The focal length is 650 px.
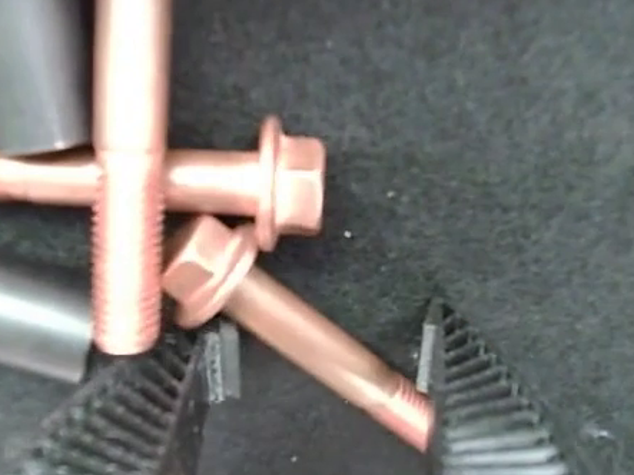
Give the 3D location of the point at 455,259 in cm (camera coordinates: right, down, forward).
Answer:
(2.7, 0.4, 13.0)

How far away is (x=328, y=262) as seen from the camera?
128mm

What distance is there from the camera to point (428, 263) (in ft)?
0.425

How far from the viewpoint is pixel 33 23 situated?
0.312 ft

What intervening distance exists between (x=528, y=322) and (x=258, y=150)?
0.066m

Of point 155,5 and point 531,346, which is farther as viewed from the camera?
point 531,346

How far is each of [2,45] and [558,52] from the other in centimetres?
9.1

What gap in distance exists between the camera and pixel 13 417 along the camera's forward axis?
0.451 ft

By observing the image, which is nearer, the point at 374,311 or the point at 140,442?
the point at 140,442

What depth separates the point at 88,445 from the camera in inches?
3.54

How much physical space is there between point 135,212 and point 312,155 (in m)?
0.031

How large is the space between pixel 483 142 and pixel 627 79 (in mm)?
27

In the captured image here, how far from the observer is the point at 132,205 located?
0.105 meters

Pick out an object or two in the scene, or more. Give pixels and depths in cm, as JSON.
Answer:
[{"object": "darker sleeve", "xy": [10, 26], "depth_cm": 9.4}, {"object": "slanted bolt", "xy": [304, 335], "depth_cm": 12.5}]

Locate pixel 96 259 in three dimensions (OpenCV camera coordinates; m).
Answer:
(-0.037, 0.004, 0.108)

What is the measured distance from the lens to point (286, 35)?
111 millimetres

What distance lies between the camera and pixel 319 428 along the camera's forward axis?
0.143 m
